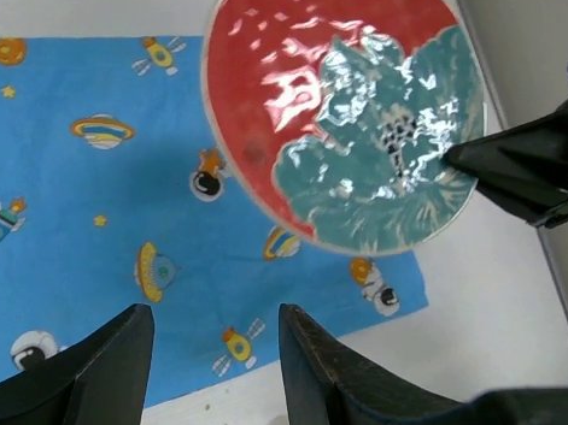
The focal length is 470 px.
Q1. Does the TCP fall short of the blue cloth placemat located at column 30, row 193 after 6 inches along its heading? True or false?
A1. true

Q2. Does the TCP fall short of the round glazed plate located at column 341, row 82 after 5 inches along its heading? True or false?
A2. true

Q3. what sideways move puts the gripper in line with the round glazed plate (inches)? Roughly is fine. Spell it out.
A3. right three inches

